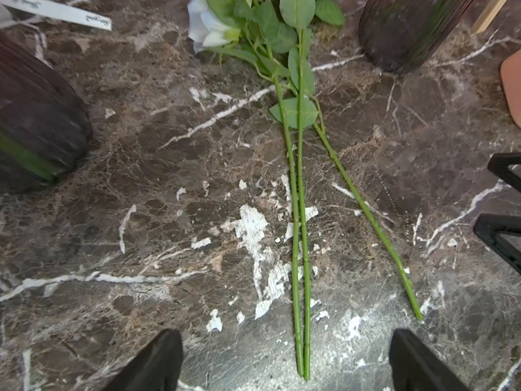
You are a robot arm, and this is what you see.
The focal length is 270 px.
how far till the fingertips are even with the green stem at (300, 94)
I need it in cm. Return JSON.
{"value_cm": 25.7}
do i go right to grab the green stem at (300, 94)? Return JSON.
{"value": true}
